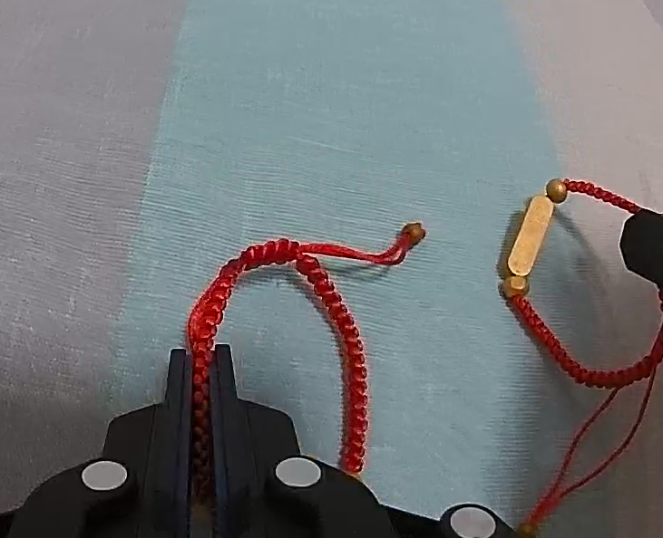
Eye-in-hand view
Which one is more distant from the lens: the surface at (612,307) or the surface at (314,3)?
The surface at (314,3)
From where the camera stands, is the surface at (619,292) or the surface at (656,107) closer?
The surface at (619,292)
Which is further into the scene, the surface at (568,520) or the surface at (124,70)?
The surface at (124,70)
